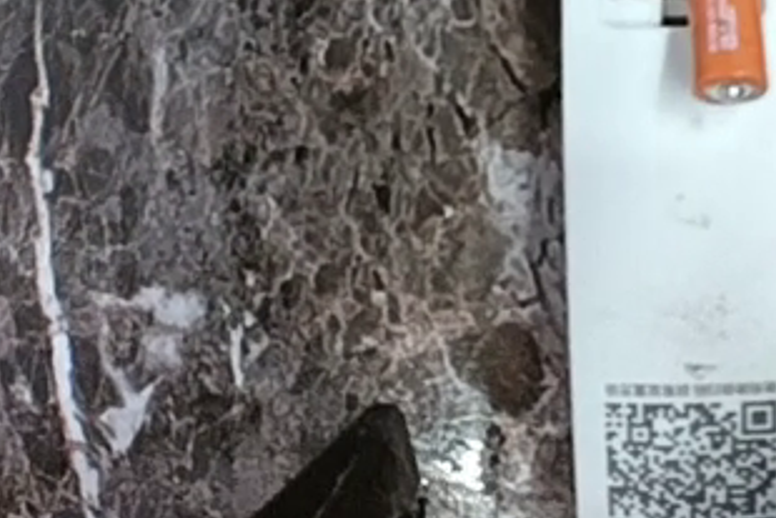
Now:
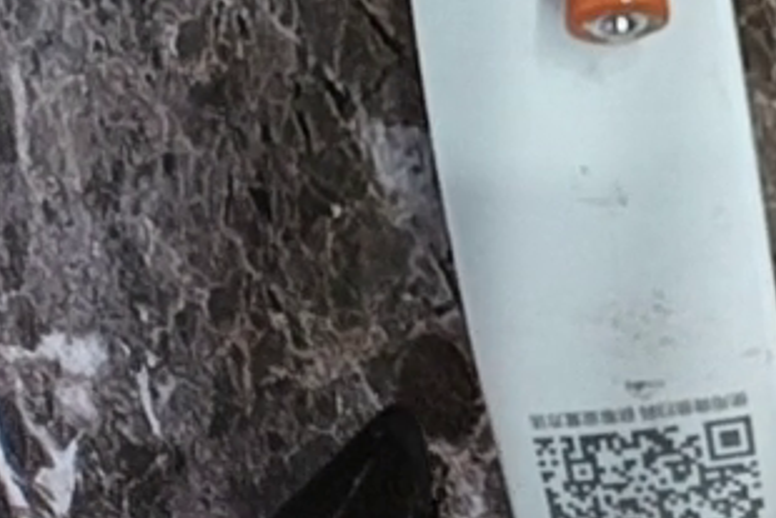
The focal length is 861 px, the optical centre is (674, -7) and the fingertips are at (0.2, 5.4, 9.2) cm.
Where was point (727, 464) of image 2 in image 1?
[754, 438]
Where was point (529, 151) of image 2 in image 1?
[639, 177]
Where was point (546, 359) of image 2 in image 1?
[627, 339]
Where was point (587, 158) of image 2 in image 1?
[683, 188]
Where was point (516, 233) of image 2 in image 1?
[621, 239]
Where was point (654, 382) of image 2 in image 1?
[708, 366]
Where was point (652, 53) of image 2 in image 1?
[745, 116]
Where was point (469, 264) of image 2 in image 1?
[582, 257]
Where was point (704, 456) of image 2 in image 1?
[737, 430]
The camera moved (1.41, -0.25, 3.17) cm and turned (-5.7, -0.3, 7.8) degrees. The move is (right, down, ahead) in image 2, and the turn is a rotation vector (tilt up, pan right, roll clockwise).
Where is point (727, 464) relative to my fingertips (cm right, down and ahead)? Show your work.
In image 1: (754, 438)
Lens distortion: noticeable, but triangulation still works here
Without the rotation = (754, 438) rotated by (5.7, 0.3, -7.8) degrees = (806, 321)
Shift in y = 321 − 464 = -143 px
Pixels from centre = 321 − (-7) = 328 px
Depth = (focal length × move down − pixels from centre × move ahead) / shift = (861 × (-0.25) − 328 × 3.17) / (-143) = (-215.25 − 1039.76) / (-143) = -1255.01 / (-143) = 8.8 cm
Right of the camera ≈ 0.6 cm
Down from the camera ≈ 5.4 cm
Offset = (right, down, depth) − fingertips = (0.6, 5.4, 8.8) − (0.2, 5.4, 9.2) = (0.4, 0.0, -0.4) cm
Would closing now pinch that exact spot? yes
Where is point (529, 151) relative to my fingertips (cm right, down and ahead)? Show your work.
In image 1: (639, 177)
Lens distortion: small
Without the rotation = (639, 177) rotated by (5.7, 0.3, -7.8) degrees = (663, 92)
Shift in x = 663 − 529 = 134 px
Pixels from centre = 663 − 674 = -11 px
Depth = (focal length × move right − pixels from centre × move ahead) / shift = (861 × 1.41 − (-11) × 3.17) / 134 = (1214.01 − (-34.87)) / 134 = 1248.88 / 134 = 9.3 cm
Right of the camera = (x − centre x) × depth / focal length = (529 − 674) × 9.3 / 861 = -1.6 cm
Down from the camera = (y − centre y) × depth / focal length = (151 − (-7)) × 9.3 / 861 = 1.7 cm
Offset = (right, down, depth) − fingertips = (-1.6, 1.7, 9.3) − (0.2, 5.4, 9.2) = (-1.8, -3.7, 0.1) cm
Would closing now pinch that exact spot? no
